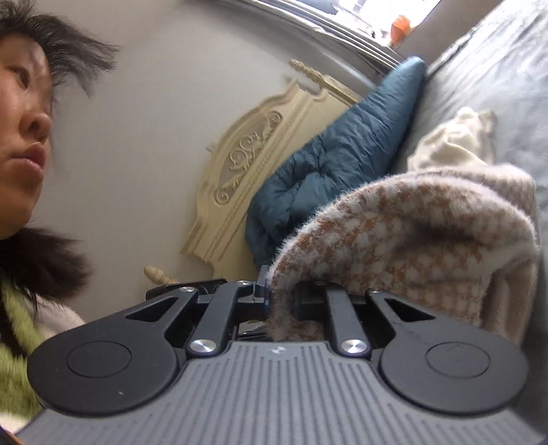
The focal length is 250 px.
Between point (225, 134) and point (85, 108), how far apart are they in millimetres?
1065

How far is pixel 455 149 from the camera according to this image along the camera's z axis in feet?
1.852

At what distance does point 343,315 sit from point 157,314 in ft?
0.200

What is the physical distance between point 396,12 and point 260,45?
4.322 feet

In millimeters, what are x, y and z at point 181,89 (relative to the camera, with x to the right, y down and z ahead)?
(-646, -843, 1534)

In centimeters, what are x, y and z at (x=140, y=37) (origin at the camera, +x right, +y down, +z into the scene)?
(-110.5, -143.5, 152.5)

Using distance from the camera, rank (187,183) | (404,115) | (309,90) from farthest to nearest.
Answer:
(309,90), (187,183), (404,115)

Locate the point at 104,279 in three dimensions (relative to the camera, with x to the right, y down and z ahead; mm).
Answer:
(-990, 387, 1208)

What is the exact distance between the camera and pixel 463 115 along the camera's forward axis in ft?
2.010

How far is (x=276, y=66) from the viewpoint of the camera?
176.8 centimetres

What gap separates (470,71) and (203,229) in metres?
1.547

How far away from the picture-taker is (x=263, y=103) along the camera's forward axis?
162.1cm

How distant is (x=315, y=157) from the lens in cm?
132.4

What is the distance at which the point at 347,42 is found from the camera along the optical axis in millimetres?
1708

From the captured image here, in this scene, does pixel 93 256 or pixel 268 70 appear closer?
pixel 93 256

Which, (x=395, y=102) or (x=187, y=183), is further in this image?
(x=187, y=183)

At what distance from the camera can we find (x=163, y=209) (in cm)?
136.6

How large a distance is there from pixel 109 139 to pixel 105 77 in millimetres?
569

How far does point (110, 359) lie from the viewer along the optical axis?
46 mm

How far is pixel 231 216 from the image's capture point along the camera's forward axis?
1433 millimetres

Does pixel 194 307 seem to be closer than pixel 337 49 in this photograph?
Yes

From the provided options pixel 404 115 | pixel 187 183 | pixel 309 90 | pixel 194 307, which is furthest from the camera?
pixel 309 90

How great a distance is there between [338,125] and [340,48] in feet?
3.506
